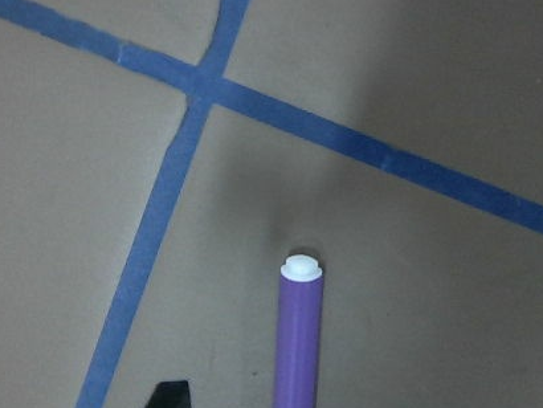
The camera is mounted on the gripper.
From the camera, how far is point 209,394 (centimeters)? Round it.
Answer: 25 centimeters
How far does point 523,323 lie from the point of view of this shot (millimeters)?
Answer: 230 millimeters
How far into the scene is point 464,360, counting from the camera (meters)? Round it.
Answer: 0.24 meters
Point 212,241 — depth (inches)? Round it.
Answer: 9 inches
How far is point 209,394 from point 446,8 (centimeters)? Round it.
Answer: 17 centimeters
